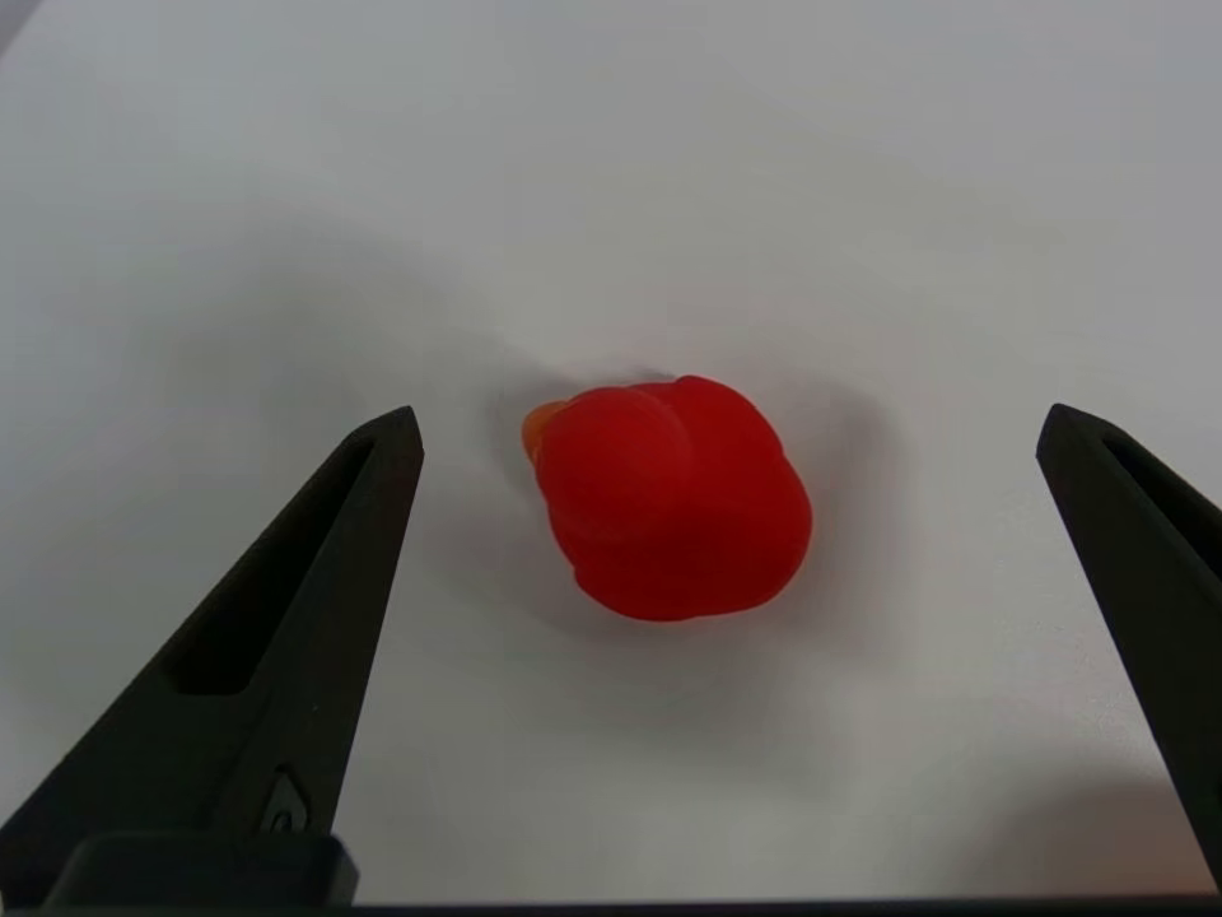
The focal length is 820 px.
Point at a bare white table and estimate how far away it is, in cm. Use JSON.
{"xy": [997, 191], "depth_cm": 17.7}
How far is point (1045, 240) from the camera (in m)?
0.174
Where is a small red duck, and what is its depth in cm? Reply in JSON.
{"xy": [672, 503], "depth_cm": 13.7}
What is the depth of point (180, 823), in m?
0.062
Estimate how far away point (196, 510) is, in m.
0.187
